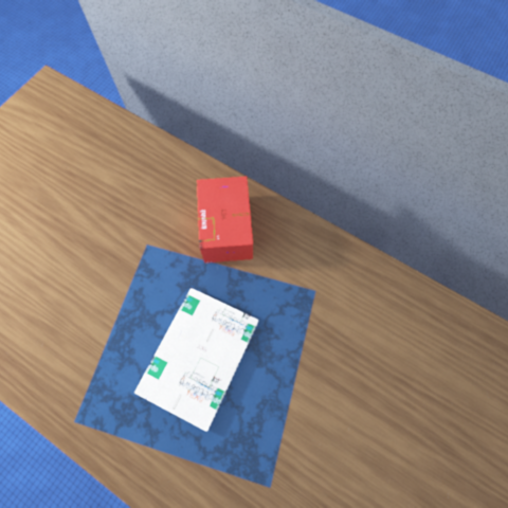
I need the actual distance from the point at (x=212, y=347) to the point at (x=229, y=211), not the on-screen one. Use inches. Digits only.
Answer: 9.4
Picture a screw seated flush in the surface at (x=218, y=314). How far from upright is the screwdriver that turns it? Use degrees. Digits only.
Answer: 0
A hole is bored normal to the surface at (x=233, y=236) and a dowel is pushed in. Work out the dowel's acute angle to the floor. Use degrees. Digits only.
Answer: 90
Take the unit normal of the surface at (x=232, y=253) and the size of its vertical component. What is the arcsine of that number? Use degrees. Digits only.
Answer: 0
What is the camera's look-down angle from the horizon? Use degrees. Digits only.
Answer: 70
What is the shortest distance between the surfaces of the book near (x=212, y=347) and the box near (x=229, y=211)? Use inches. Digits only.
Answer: 2.3
